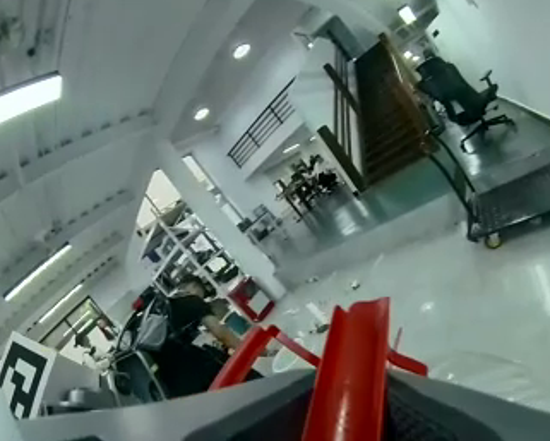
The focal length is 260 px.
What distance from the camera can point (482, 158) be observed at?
1885 millimetres

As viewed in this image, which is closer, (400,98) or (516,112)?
(516,112)

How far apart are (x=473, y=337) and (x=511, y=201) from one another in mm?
1018

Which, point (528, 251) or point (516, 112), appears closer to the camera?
point (528, 251)

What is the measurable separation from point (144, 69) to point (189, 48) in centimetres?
49.1

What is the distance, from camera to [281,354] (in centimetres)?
170.2

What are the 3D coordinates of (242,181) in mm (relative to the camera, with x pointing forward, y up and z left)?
(11225, 1663, 1397)

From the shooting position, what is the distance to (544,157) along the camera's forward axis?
1217 millimetres

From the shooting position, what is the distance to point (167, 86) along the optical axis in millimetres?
2895

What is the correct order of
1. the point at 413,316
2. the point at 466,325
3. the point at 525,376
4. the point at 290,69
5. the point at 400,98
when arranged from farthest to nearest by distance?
1. the point at 290,69
2. the point at 400,98
3. the point at 413,316
4. the point at 466,325
5. the point at 525,376

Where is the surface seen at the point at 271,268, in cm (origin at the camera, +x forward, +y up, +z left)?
(371.9, -68.3, 6.2)

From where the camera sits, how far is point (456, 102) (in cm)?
211.2

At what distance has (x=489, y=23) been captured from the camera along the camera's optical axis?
155.4 centimetres

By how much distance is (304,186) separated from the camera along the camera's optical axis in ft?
26.238

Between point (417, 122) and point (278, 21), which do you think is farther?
point (278, 21)

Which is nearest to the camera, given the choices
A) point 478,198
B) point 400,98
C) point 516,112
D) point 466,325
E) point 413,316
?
point 466,325

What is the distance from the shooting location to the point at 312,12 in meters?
7.324

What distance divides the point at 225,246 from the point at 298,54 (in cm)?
726.4

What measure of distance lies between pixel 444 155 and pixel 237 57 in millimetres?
7323

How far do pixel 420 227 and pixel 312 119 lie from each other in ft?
9.535

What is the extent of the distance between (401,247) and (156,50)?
121.66 inches

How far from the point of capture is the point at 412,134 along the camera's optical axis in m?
3.775

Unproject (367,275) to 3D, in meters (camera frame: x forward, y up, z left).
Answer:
(2.298, -0.521, -0.861)
